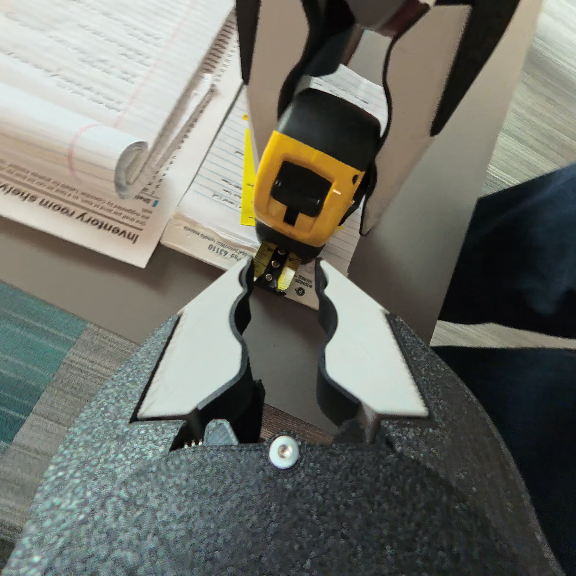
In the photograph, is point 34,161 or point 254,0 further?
point 34,161

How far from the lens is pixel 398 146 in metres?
0.120

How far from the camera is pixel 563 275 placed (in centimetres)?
24.9

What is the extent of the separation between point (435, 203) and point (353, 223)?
0.081m

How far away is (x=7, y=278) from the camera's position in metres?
0.156

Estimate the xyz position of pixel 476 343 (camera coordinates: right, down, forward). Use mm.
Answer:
(762, 221, 1042)

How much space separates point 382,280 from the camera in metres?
0.199

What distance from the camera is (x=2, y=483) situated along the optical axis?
2.351ft

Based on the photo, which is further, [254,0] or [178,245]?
[178,245]

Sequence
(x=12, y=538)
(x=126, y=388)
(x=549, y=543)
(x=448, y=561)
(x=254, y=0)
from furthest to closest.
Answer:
(x=12, y=538) → (x=549, y=543) → (x=254, y=0) → (x=126, y=388) → (x=448, y=561)

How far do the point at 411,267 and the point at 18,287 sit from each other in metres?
0.267

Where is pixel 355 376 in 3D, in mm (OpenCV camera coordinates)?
(19, 24, 71)

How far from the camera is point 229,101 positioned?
0.651ft

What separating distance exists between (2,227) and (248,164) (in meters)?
0.160

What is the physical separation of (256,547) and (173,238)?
16.8cm

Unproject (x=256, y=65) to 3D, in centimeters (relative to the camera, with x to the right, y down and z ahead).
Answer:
(-1.5, -10.5, 12.0)

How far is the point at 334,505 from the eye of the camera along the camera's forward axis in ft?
0.148

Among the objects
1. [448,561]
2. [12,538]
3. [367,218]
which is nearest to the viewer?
[448,561]

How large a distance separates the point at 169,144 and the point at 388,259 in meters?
0.183

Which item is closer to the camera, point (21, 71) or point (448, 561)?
point (448, 561)

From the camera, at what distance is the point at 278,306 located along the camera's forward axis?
0.182 meters

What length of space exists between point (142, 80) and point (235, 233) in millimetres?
131

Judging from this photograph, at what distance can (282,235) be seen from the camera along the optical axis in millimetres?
151
